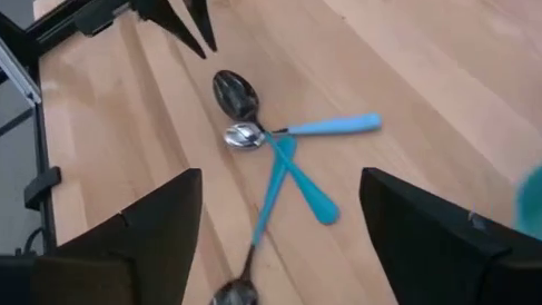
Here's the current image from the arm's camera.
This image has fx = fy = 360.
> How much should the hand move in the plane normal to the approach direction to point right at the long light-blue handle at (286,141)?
right by 3.1 cm, then down by 9.3 cm
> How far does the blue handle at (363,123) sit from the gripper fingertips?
25.4 cm
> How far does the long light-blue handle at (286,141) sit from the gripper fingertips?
25.9 cm
